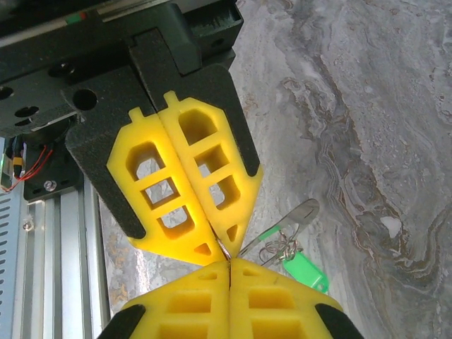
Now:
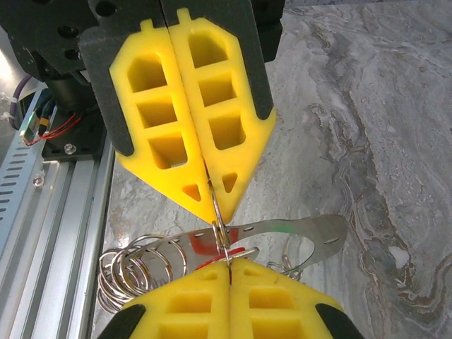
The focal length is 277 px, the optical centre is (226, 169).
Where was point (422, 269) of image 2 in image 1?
[415, 233]
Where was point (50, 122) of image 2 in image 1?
[23, 160]
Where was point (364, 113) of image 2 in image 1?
[338, 77]
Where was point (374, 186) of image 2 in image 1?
[359, 157]
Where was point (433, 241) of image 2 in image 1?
[423, 202]
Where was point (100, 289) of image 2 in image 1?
hidden
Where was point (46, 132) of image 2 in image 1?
[23, 172]
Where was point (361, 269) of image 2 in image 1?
[357, 246]
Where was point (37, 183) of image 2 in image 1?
[27, 228]
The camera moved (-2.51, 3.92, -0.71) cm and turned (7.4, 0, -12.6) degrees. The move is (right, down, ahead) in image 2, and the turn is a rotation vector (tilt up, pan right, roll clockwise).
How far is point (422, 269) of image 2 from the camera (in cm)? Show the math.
Match in image 1: (415, 233)
Lens distortion: small
Corrected for the turn = (415, 233) rotated by (-7.4, 0, 12.6) degrees = (401, 314)
Parallax in y = 314 - 269 = 45 px
Pixels from centre = 314 - 169 = 145 px
Depth = (focal length * move down - pixels from centre * move ahead) / parallax = (277 * 3.92 - 145 * (-0.71)) / 45 = (1085.84 - (-102.95)) / 45 = 1188.79 / 45 = 26.4 cm
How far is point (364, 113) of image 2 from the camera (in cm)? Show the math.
Match in image 1: (338, 77)
Lens distortion: small
Corrected for the turn = (338, 77) rotated by (-7.4, 0, 12.6) degrees = (348, 141)
Parallax in y = 141 - 113 = 28 px
Pixels from centre = 141 - 169 = -28 px
Depth = (focal length * move down - pixels from centre * move ahead) / parallax = (277 * 3.92 - (-28) * (-0.71)) / 28 = (1085.84 - 19.88) / 28 = 1065.96 / 28 = 38.1 cm
